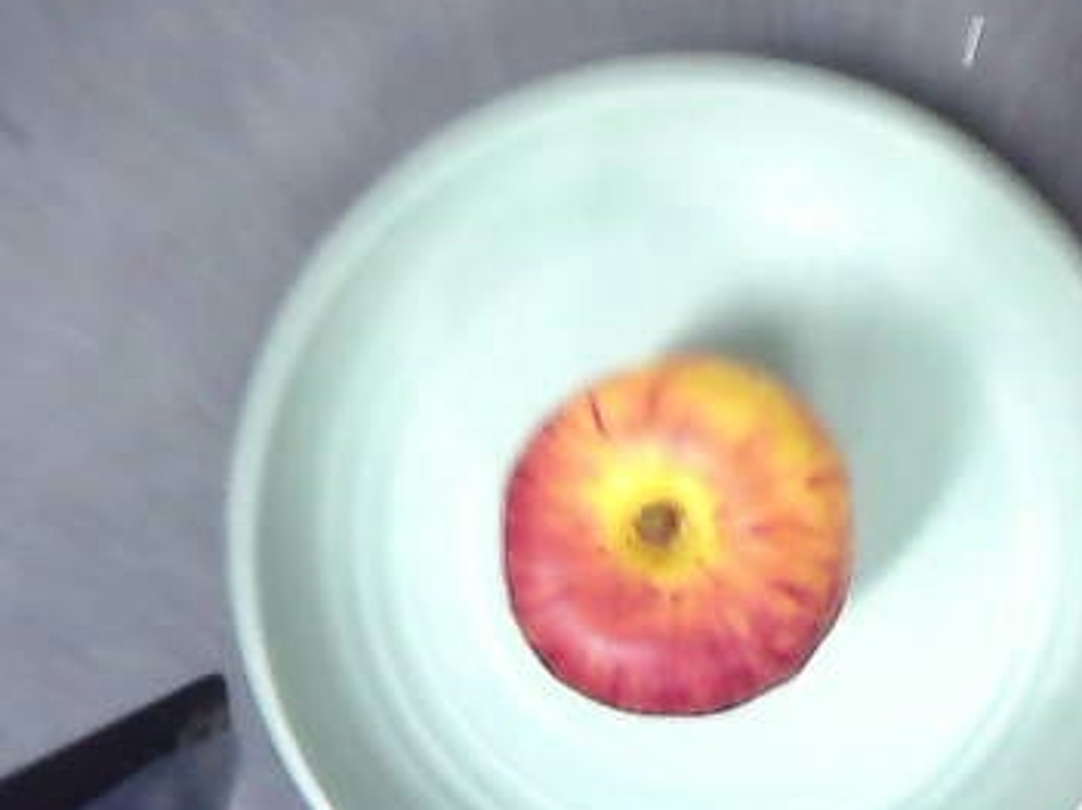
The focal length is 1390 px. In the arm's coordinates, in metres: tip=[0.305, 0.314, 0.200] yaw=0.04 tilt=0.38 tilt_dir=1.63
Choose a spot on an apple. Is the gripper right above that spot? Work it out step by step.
Apple: at (679, 534)
Where the gripper would land: (714, 600)
Error right in the image ≈ -0.007 m
Error up in the image ≈ 0.011 m
Image right, in the arm's axes = (cos(yaw), sin(yaw)) = (cos(0.04), sin(0.04)) = (0.999, 0.040)
Image up, in the arm's axes = (-sin(yaw), cos(yaw)) = (-0.040, 0.999)
Move = error right × image right + error up × image up = -0.007 × (0.999, 0.040) + 0.011 × (-0.040, 0.999) = (-0.007, 0.011) m
Target = tip + move = (0.305, 0.314) + (-0.007, 0.011) = (0.298, 0.325) m
Distance to move = √((-0.007)² + 0.011²) = 0.013 m
Lined up (within 0.02 m)? 0.013 < 0.02, so yes
